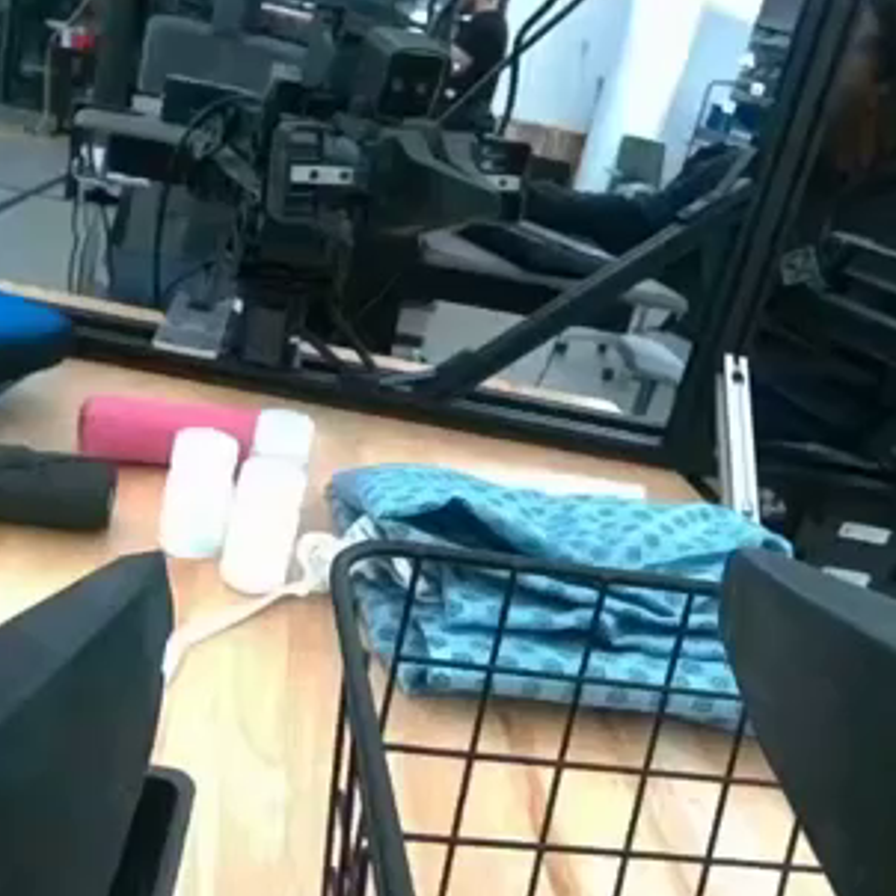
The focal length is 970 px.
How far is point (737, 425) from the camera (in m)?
0.743
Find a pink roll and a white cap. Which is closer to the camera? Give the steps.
Pink roll: at (129, 428), depth ≈ 56.7 cm
White cap: at (194, 517), depth ≈ 47.8 cm
Compare the depths: 47.8 < 56.7
Closer to the camera: white cap
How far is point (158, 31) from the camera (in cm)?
117.6
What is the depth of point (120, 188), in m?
1.204
